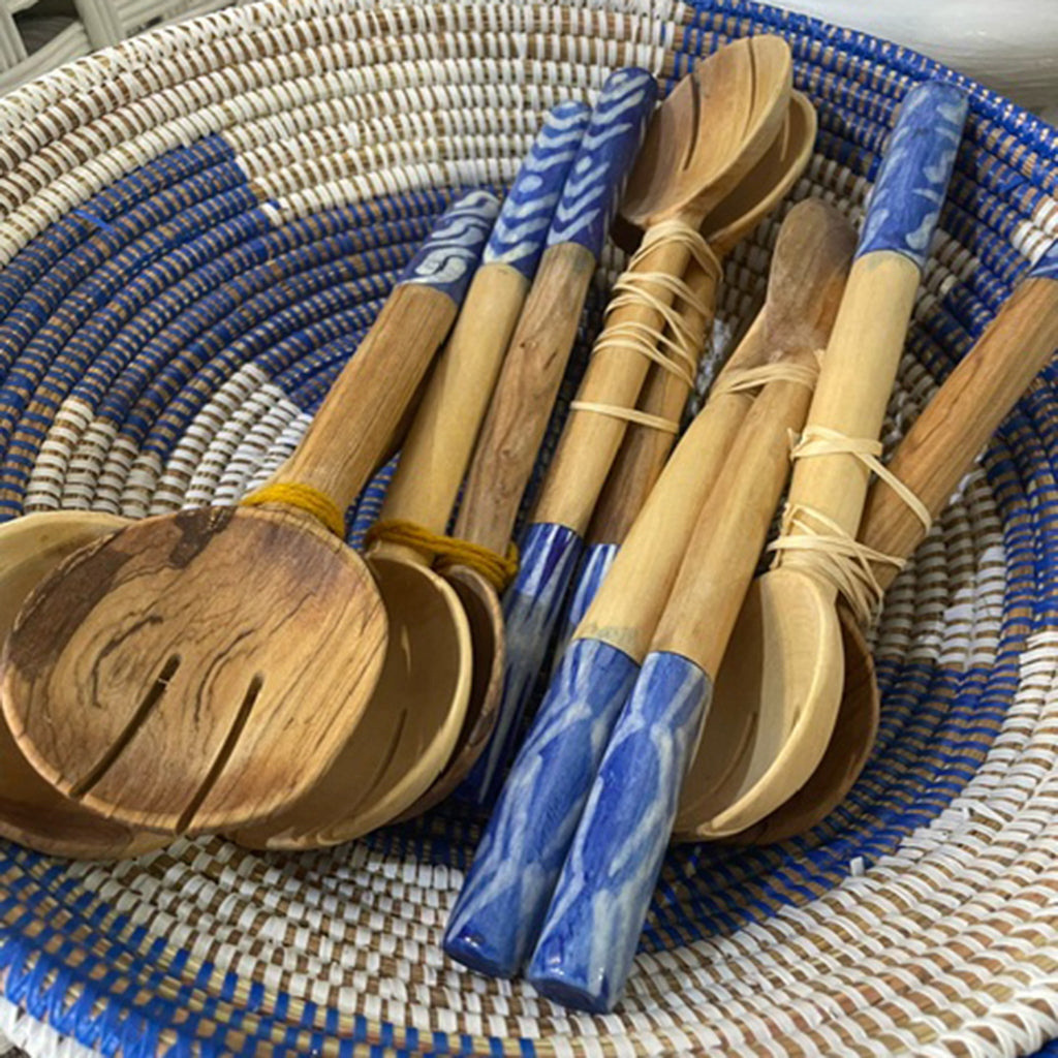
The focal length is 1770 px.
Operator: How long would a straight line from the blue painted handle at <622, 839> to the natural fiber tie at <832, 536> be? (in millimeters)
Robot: 107mm
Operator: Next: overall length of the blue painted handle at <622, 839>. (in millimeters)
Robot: 91mm
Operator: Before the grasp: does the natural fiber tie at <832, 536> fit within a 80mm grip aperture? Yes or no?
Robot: yes
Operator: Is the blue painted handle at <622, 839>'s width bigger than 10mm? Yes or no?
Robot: yes
